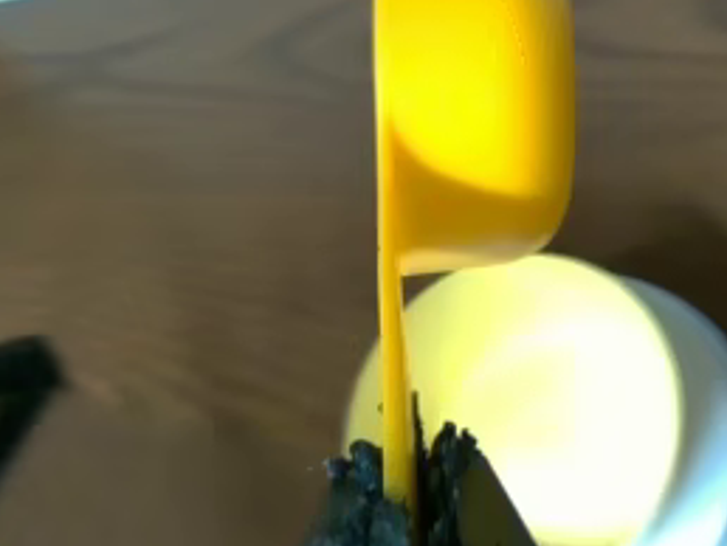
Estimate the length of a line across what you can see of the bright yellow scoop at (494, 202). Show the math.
Actual span ≈ 2.4 cm
Opposite edges: (378, 202), (564, 202)
Span in pixels = 564 - 378 = 186 px
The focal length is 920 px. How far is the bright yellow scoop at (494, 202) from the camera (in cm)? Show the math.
Depth = focal length · actual span / span in pixels = 920 · 2.4 / 186 = 11.9 cm
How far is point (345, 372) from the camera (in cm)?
45.3
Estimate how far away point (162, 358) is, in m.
0.528
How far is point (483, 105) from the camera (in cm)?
11.5
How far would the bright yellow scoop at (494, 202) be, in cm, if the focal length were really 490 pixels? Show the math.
Depth = focal length · actual span / span in pixels = 490 · 2.4 / 186 = 6.3 cm
